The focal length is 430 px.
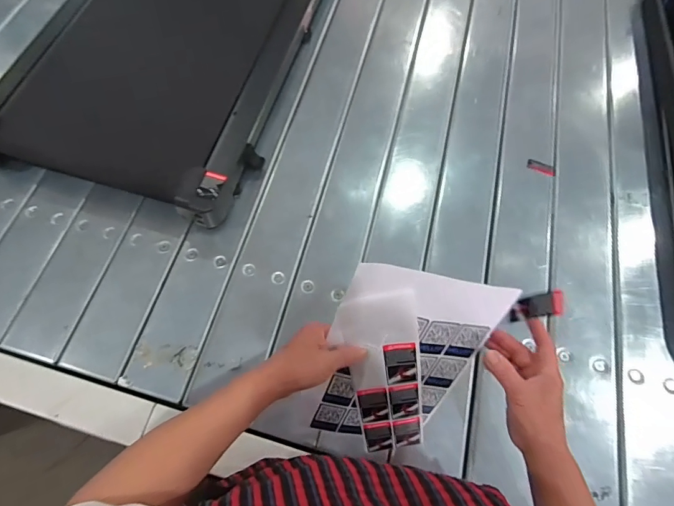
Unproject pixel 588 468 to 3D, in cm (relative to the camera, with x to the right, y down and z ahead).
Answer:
(33.9, 29.5, 61.5)

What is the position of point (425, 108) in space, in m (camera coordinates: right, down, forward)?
(0.171, -0.285, 0.875)

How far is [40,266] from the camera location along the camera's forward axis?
0.654 metres

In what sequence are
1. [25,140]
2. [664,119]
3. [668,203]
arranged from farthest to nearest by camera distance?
[664,119], [668,203], [25,140]

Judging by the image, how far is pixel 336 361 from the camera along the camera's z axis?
45.1 centimetres

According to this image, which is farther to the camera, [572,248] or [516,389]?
[572,248]

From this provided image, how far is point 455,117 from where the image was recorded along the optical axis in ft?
2.958

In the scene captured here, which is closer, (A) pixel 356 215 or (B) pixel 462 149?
(A) pixel 356 215

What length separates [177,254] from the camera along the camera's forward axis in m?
0.690

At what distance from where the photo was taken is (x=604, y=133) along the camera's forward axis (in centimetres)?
93.8

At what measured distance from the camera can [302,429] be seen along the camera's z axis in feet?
1.907

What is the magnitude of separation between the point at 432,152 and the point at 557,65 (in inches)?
16.14

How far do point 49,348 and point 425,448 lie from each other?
0.599 meters

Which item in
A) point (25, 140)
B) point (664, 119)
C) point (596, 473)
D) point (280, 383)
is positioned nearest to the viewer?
point (280, 383)

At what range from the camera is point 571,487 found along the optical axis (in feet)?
1.407

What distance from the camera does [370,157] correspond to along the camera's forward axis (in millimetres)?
816

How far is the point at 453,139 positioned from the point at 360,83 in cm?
23.2

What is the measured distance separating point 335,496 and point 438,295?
0.221 meters

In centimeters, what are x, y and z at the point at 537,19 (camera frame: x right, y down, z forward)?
(46.4, -54.8, 107.4)

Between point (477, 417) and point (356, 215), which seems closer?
point (477, 417)

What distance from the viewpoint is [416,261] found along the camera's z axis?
732 mm

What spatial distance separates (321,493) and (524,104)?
0.910 metres

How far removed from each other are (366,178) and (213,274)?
13.04 inches
